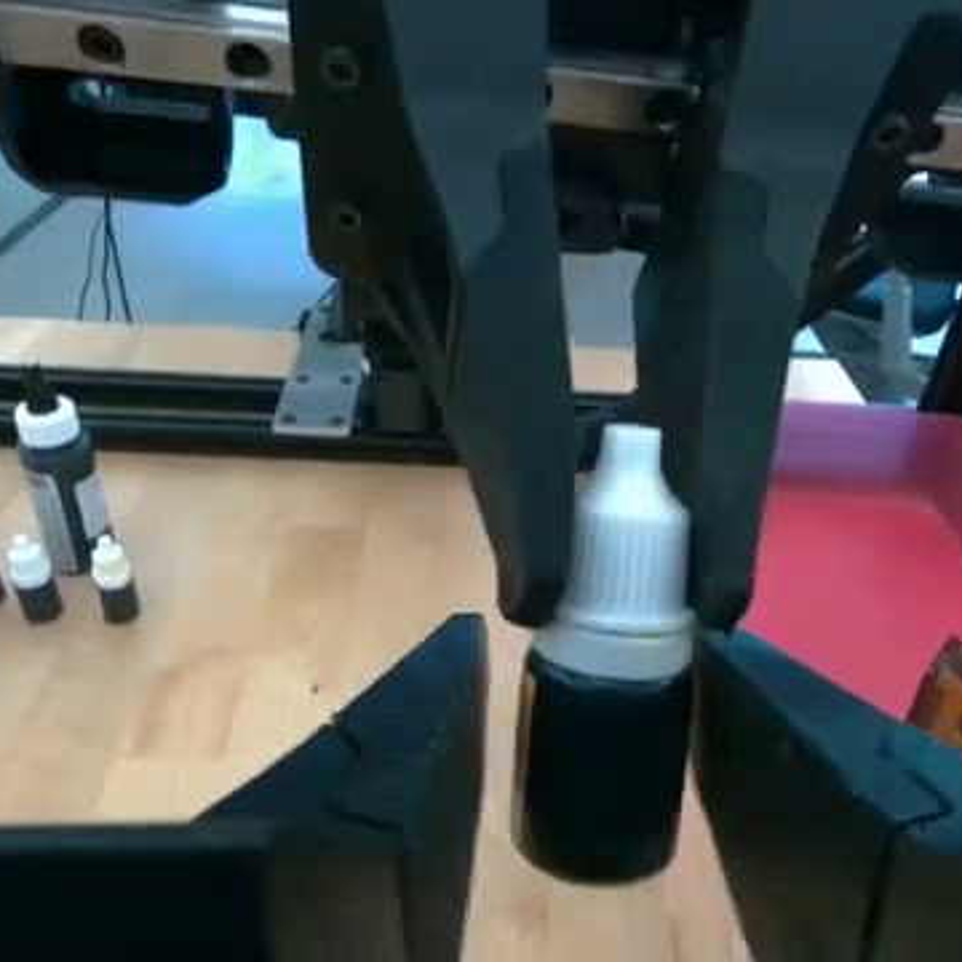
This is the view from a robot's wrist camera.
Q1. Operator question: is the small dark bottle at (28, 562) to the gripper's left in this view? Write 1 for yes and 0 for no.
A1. 1

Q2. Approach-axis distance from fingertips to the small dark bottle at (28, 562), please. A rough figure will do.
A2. 28 cm

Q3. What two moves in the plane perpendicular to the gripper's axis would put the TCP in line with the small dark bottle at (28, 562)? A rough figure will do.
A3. left: 24 cm, then down: 12 cm

